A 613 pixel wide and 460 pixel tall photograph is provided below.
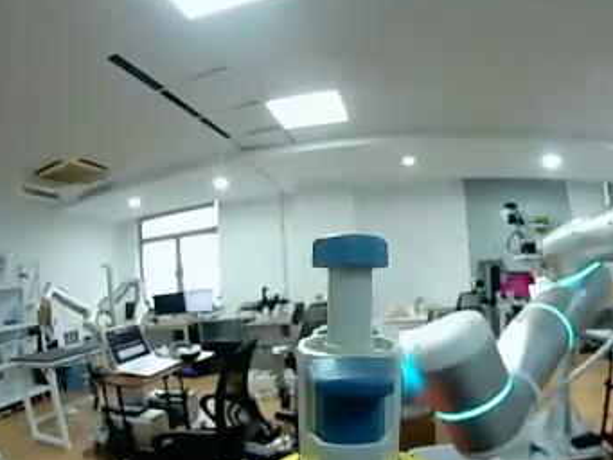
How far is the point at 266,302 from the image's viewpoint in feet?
14.956

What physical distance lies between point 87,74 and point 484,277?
499.7 centimetres

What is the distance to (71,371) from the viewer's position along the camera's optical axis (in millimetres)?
3997

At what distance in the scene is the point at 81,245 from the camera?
5159 millimetres

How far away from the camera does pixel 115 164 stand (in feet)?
12.615

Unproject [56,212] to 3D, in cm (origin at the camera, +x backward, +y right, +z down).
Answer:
(-470.8, -361.4, -45.5)

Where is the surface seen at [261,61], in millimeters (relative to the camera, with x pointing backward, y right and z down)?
(-2417, -320, -1157)

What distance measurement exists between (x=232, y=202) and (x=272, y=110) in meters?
2.899

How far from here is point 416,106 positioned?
3240 millimetres

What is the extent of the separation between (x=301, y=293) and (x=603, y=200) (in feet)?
16.112

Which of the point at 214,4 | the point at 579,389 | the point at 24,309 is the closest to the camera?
the point at 214,4

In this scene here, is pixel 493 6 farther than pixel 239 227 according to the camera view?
No

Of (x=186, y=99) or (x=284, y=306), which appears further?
(x=284, y=306)

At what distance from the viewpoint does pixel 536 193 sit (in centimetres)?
489.8

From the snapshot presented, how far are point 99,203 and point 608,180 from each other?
7.521m

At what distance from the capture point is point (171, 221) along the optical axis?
5.960 metres

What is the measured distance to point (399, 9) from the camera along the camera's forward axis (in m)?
1.881

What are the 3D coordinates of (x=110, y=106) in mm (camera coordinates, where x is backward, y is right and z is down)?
(-2600, -1515, -1029)

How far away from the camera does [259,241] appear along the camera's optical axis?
562.9cm

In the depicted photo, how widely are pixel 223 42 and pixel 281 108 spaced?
3.327 ft

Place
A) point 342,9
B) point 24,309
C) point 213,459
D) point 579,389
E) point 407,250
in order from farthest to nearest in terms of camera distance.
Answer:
point 407,250
point 24,309
point 579,389
point 342,9
point 213,459

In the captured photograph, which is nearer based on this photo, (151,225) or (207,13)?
(207,13)

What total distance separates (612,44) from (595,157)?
8.172 ft
